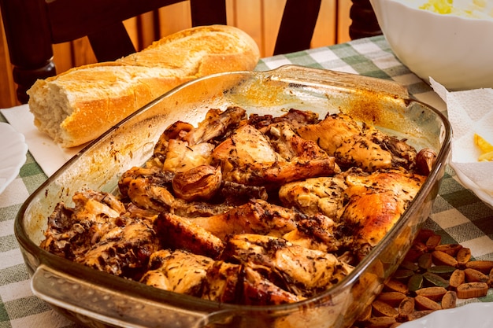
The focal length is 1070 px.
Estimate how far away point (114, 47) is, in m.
1.281
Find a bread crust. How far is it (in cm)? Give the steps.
Location: (133, 82)
Endpoints: (34, 121), (250, 36)
Span in pixels = √((250 − 34)² + (121 − 36)²) = 232 px
True span ≈ 22.0 cm
Distance from the camera = focal length × true span ÷ span in pixels = 1070 × 22.0 ÷ 232 = 101.5 cm
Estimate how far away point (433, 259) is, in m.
0.801
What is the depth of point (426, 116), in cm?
86.3
